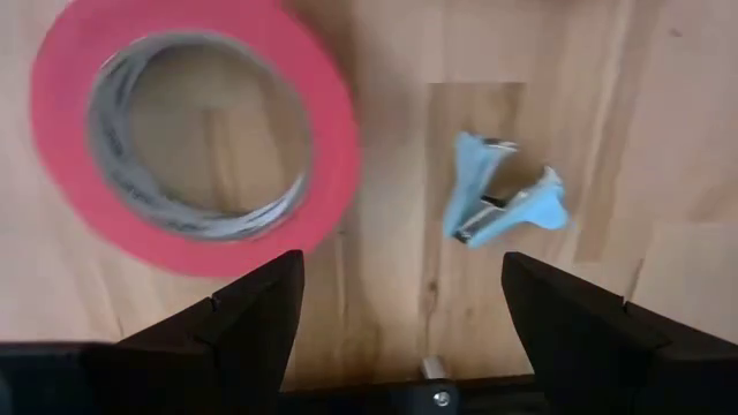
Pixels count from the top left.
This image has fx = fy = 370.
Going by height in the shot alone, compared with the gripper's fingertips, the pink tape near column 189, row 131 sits higher.
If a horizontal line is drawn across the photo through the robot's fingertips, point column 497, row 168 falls above it.
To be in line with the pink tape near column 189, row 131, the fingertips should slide 90 mm to the left.
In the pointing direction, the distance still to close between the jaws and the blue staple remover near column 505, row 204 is 69 mm.
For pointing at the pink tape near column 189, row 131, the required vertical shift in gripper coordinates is up.
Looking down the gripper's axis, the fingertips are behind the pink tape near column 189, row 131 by 68 mm.
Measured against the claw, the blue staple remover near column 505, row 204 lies right.
